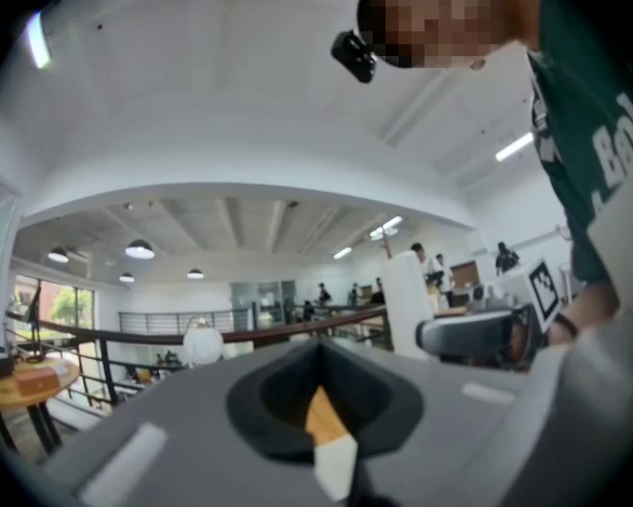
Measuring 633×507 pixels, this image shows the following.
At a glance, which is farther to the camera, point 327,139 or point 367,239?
point 367,239

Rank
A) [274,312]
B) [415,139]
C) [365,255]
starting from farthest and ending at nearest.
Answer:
[365,255], [274,312], [415,139]

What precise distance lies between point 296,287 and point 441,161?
6.309 meters

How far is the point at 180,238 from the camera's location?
4.681 metres

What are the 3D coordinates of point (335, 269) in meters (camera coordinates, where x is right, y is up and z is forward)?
(0.866, -0.743, 7.349)

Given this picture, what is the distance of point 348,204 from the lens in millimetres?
1852

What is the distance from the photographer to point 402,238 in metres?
5.605

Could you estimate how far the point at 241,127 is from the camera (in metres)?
1.488

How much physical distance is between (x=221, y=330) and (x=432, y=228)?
818.9 centimetres

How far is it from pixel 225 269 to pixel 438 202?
7.024 meters

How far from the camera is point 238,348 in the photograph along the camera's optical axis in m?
4.991

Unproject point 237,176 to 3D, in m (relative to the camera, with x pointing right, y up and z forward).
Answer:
(-0.707, 0.688, 1.297)

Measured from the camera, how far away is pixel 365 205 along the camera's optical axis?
6.217ft

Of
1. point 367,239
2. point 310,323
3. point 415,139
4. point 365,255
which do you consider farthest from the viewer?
point 365,255

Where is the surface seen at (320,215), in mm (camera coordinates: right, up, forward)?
(118, 1194, 5034)

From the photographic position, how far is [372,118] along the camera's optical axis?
6.983 feet

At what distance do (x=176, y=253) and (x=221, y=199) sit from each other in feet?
13.553

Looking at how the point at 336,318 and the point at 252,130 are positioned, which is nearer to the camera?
the point at 336,318

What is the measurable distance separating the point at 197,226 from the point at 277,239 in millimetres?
2853

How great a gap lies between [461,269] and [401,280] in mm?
5296

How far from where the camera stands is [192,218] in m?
4.135

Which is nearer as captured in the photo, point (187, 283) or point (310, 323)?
point (310, 323)

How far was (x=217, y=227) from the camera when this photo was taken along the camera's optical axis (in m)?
4.879
